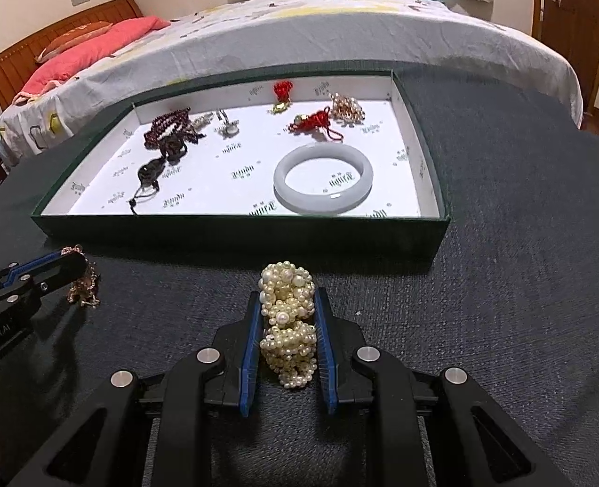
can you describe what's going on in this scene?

a gripper is holding a bunched-up piece of beaded jewellery over a dark cloth surface, with part of another gripper holding something small at the left. in front of it is an open, shallow box with a bangle, dark beads and other small trinkets inside. a bed with a patterned sheet is in the background.

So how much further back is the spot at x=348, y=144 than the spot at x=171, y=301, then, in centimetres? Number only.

7

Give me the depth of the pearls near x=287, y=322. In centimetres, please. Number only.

10

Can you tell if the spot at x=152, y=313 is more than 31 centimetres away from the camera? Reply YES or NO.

NO

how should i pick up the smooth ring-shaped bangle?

gently by the rim, without squeezing hard

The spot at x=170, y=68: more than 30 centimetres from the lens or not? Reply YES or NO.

YES

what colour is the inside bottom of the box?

white with dark printed lettering

